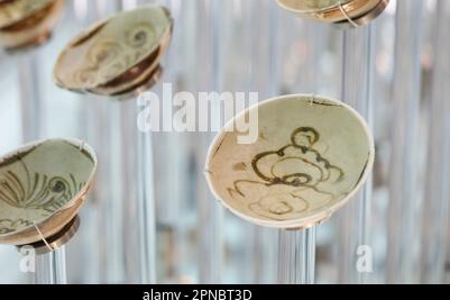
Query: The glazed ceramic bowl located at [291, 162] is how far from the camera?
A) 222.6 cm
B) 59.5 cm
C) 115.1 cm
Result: C
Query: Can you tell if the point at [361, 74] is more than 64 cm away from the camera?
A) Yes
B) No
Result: A
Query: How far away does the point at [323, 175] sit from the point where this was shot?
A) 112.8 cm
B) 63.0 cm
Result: A
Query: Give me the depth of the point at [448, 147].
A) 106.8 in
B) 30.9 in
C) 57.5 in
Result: C
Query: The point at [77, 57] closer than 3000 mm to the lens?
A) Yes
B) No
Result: A
